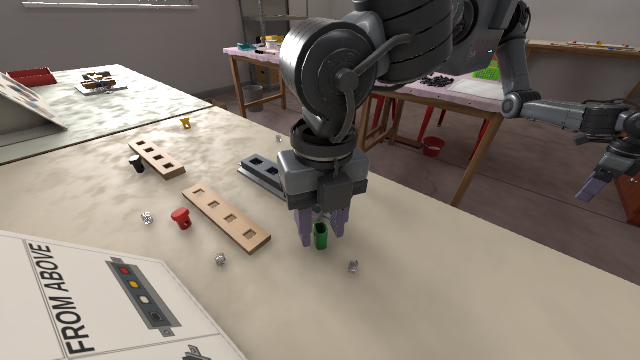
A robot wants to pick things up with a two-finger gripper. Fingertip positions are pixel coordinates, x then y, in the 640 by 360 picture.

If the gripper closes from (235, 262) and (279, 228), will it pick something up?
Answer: No

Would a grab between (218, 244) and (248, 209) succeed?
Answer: Yes

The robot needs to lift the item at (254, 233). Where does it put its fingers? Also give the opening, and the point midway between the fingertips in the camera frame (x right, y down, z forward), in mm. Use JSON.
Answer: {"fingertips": [[204, 225], [237, 204]], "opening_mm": 62, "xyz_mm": [-165, 58, 386]}

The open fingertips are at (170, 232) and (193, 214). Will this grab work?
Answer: Yes

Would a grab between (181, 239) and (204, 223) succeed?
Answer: No

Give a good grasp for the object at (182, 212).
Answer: [[172, 231], [195, 216]]

